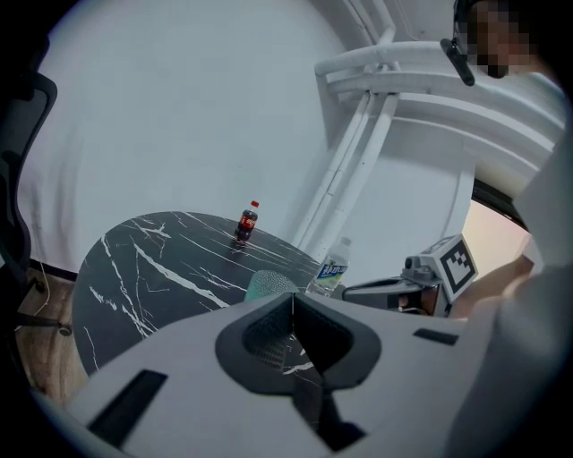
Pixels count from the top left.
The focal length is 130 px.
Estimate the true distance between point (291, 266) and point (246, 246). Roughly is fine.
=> 7 inches.
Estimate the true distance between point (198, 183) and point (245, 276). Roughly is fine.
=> 24 inches.
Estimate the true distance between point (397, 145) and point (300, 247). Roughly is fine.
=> 39 inches.
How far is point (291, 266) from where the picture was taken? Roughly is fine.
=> 20 inches.
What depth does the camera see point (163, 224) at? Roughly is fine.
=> 13 inches.
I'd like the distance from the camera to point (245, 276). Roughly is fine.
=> 13 inches.
